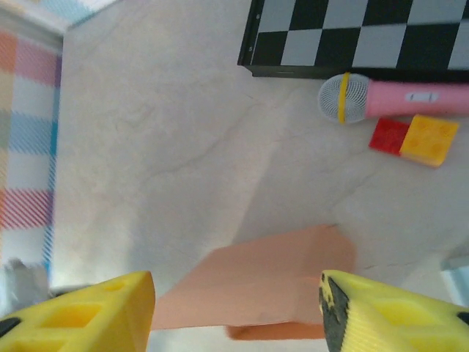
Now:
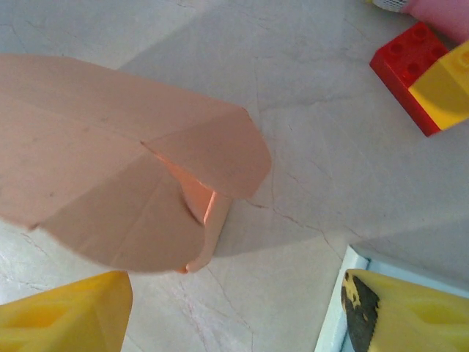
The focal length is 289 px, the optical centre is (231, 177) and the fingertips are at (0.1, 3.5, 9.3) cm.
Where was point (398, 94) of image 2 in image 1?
[399, 158]
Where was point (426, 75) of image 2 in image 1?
[405, 141]
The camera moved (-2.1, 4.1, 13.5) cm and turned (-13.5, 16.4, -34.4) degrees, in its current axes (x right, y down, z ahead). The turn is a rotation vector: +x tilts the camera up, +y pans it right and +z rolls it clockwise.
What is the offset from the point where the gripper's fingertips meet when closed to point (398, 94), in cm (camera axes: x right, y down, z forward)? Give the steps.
Same point in image 1: (399, 158)
Lens distortion: small
Corrected for the turn = (399, 158) rotated by (13.5, -16.4, 34.4) degrees = (309, 164)
Parallax in x = 309 - 398 = -89 px
Pixels from centre = 309 - 231 = 78 px
Depth = (focal length * move right - pixels from centre * move ahead) / parallax = (289 * (-2.1) - 78 * 13.5) / (-89) = (-606.9 - 1053) / (-89) = -1659.9 / (-89) = 18.7 cm
Right of the camera ≈ 11.0 cm
Down from the camera ≈ -5.4 cm
From the fingertips = (right, down, depth) - fingertips = (11.0, -5.4, 18.7) - (0.1, 3.5, 9.3) = (10.9, -8.9, 9.4) cm
Between the fingers? no
